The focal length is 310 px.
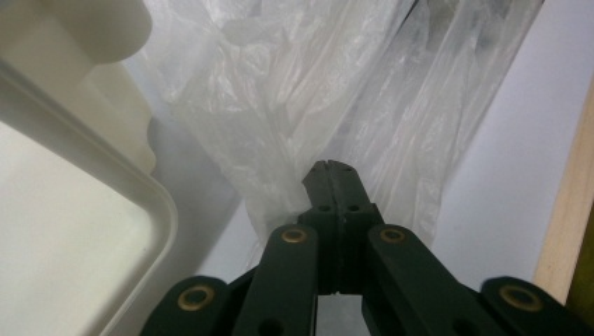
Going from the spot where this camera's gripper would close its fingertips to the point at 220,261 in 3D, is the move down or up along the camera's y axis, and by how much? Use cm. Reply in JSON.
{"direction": "down", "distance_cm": 2.6}

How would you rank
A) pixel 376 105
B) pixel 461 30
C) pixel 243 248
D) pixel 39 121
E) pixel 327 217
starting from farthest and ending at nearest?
pixel 461 30 > pixel 376 105 > pixel 243 248 > pixel 327 217 > pixel 39 121

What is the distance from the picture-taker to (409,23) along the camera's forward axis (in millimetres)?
152

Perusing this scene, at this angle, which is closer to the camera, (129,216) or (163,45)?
(129,216)

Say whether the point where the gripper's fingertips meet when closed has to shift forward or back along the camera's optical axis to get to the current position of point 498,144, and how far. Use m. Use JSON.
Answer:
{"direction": "forward", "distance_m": 0.021}

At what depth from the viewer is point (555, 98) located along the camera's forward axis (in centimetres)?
14.6

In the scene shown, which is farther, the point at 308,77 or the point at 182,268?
the point at 308,77

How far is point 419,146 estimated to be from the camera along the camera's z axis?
118mm

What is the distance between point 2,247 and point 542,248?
207 mm

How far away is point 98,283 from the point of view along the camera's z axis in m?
0.10

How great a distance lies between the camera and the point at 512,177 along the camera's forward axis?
0.13 meters

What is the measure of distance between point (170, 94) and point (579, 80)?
0.631 ft

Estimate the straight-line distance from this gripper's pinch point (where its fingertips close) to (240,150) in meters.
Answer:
0.03

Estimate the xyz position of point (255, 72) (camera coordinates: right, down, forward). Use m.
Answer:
(-0.018, -0.041, 0.129)

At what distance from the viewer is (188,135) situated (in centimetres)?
11.0

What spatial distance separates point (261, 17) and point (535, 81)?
0.446ft

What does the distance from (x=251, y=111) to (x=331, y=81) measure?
1.48 inches

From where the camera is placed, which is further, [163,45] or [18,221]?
[163,45]

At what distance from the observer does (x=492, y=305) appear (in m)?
0.05

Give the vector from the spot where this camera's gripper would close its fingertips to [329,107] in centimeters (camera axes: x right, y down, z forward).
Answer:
(0.4, -3.2, 1.0)

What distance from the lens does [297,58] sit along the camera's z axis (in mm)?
135

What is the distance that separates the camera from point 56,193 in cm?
11.1

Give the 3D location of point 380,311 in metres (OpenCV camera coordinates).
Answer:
(0.019, 0.033, 0.070)

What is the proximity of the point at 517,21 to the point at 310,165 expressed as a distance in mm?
142

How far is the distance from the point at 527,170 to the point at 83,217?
18.2cm

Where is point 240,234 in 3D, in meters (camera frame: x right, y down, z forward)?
(-0.019, 0.022, 0.099)

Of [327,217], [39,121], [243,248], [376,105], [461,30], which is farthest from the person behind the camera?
[461,30]
